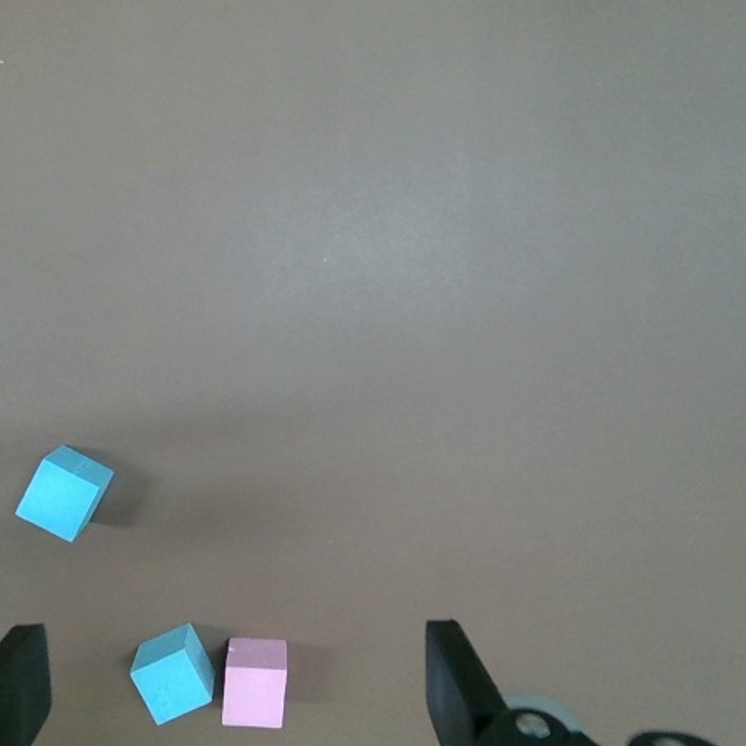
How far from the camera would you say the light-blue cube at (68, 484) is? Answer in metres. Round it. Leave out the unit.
0.59
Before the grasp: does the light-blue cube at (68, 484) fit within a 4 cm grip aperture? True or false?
false
